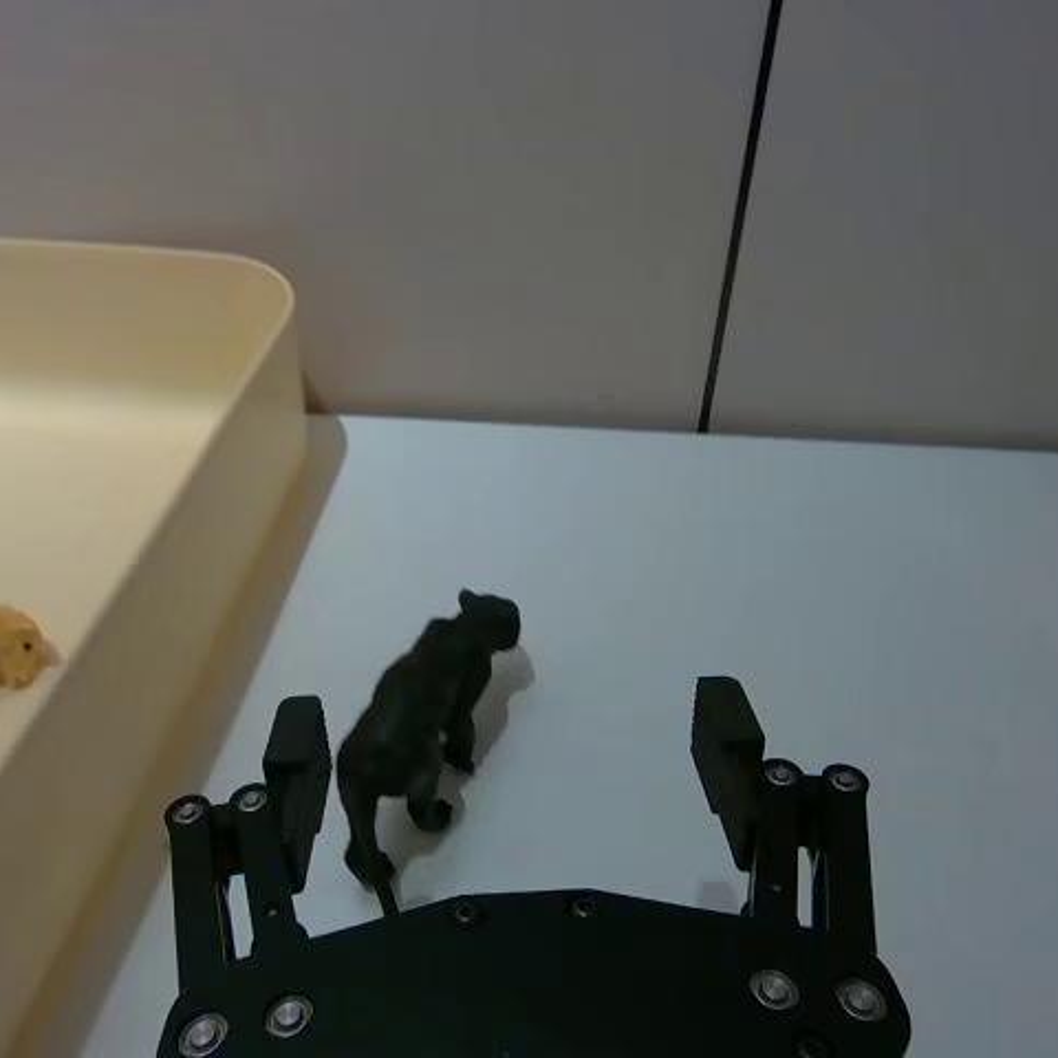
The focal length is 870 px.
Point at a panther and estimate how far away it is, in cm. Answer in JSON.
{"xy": [415, 735], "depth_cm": 22.7}
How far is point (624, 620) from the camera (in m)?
0.320
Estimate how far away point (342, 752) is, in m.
0.226
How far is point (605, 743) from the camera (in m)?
0.282
